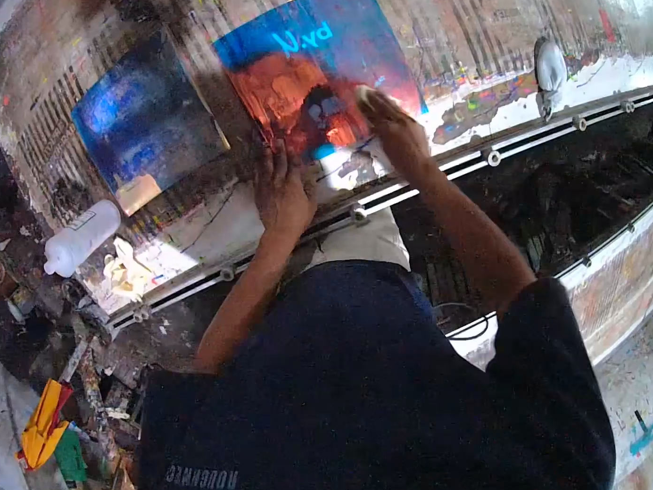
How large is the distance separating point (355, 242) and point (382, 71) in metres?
0.320

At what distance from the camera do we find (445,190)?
410 mm

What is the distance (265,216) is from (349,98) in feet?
0.835

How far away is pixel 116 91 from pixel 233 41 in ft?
0.863

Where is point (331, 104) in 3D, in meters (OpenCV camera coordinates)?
(0.008, -0.251, 0.475)

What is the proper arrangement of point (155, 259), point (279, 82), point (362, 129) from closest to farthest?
1. point (279, 82)
2. point (362, 129)
3. point (155, 259)

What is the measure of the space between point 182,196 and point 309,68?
0.351 m

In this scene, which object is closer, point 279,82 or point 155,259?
point 279,82

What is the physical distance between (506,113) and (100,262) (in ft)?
3.413

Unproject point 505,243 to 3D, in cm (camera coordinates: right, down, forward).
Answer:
(23.8, -0.4, 33.3)

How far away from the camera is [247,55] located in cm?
42.0

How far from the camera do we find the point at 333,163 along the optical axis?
532mm

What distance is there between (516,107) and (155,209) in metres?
0.810

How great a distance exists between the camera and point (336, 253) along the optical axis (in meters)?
0.511

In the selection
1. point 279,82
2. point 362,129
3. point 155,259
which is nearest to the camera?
point 279,82

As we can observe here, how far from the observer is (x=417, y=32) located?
0.404 m

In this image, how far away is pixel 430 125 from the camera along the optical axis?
497 mm

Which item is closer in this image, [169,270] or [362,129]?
[362,129]

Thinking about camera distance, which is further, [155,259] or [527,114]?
[155,259]

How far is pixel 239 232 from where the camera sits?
1.999 feet

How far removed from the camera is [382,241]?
51.4 centimetres

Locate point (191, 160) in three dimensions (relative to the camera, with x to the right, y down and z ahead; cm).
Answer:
(-26.3, -16.7, 50.6)

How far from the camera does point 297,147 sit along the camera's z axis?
0.504m
